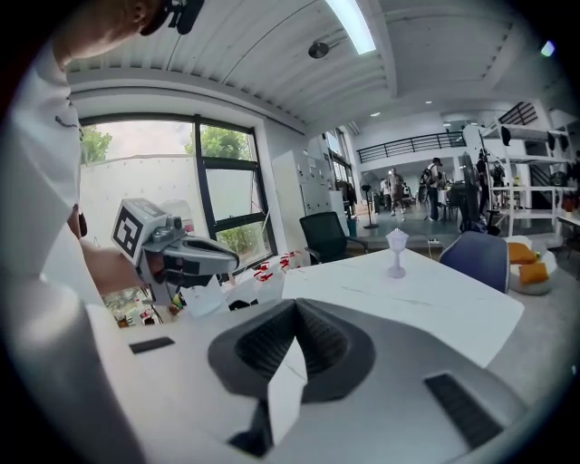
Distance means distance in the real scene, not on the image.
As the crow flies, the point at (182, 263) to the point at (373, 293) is 1.7 ft.
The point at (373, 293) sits 1.4 ft from the camera.
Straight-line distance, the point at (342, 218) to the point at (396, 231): 7.4 ft.
